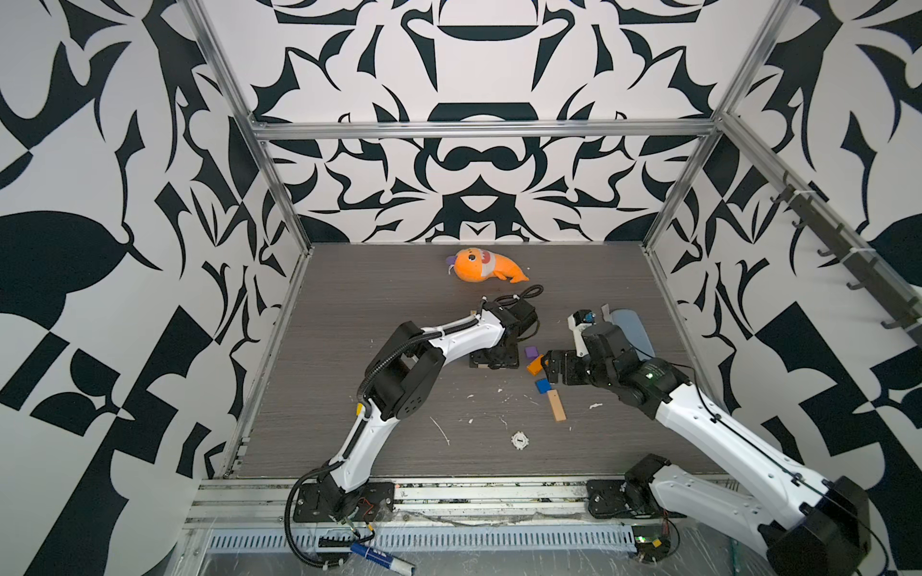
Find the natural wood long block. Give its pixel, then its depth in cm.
(556, 403), 88.3 cm
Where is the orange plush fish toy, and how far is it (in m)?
(469, 265), 1.066 m
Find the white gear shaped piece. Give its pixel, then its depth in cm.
(519, 439), 83.3 cm
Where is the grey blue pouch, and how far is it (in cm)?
(629, 322), 101.4 cm
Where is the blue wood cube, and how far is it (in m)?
(543, 386), 0.903 m
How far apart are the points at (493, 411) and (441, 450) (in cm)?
15.3
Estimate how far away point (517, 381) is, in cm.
93.0
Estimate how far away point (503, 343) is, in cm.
73.0
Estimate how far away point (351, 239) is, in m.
1.28
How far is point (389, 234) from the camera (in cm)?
125.8
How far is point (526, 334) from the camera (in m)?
0.82
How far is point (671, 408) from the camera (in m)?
0.51
